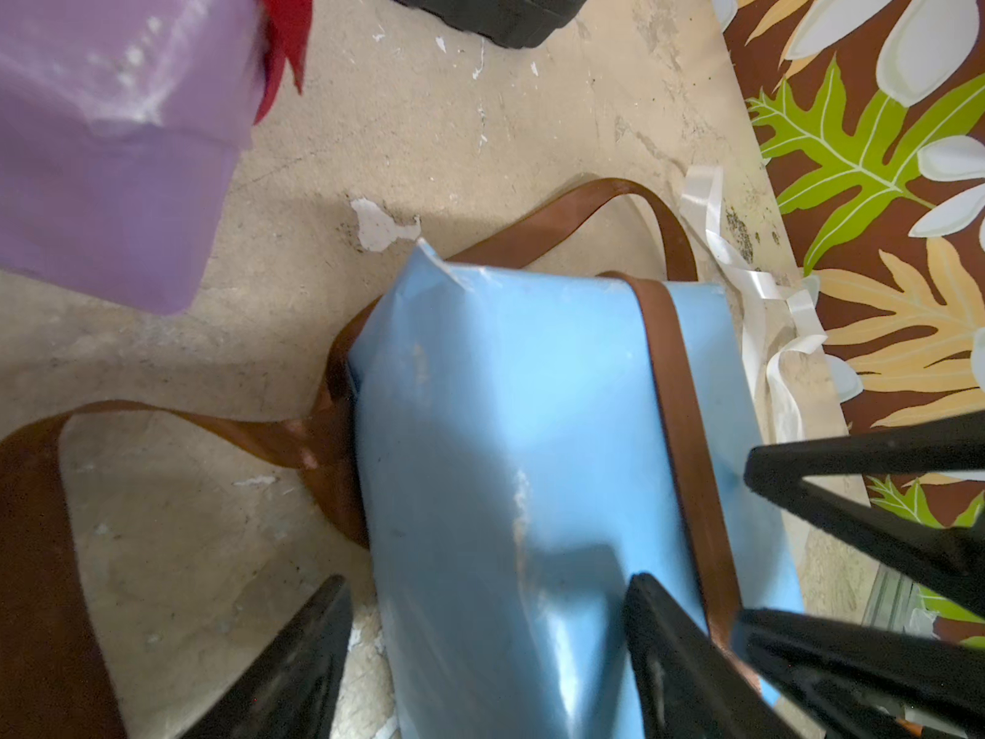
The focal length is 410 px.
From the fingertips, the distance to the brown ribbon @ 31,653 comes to 10.3 cm.
